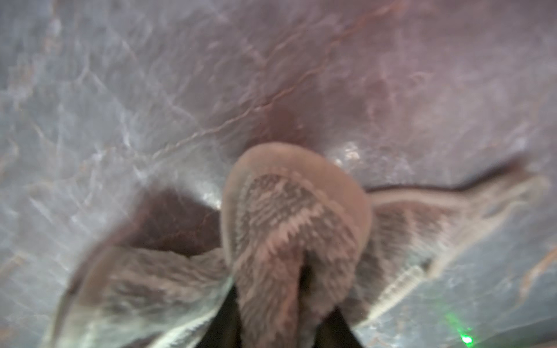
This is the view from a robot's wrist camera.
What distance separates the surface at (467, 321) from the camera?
~11.7 cm.
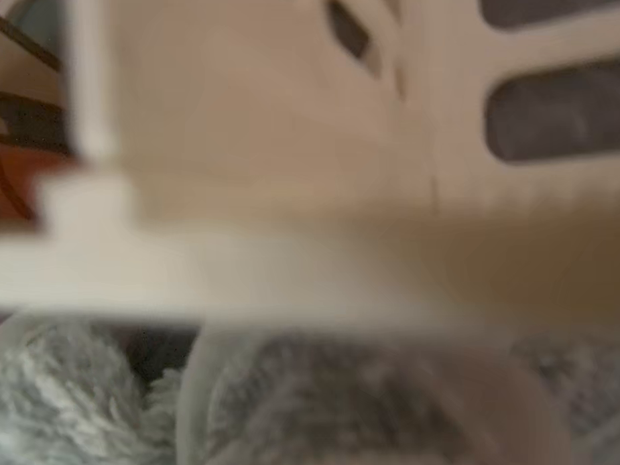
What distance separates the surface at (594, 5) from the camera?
~8.5 cm.
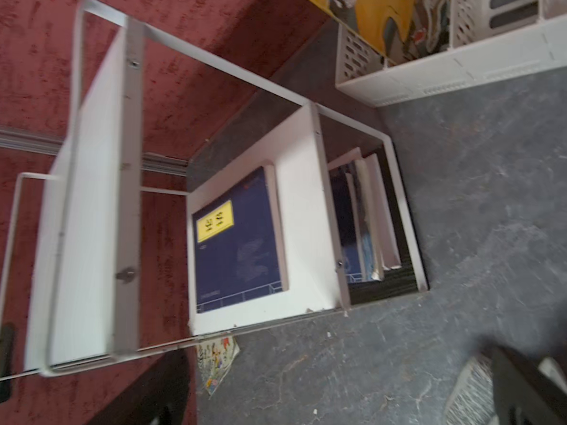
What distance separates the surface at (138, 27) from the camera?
~23.1 cm.
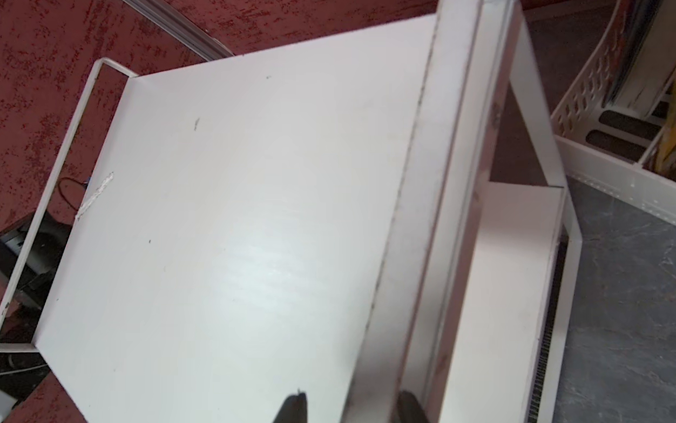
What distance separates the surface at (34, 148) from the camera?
~60.1 cm.
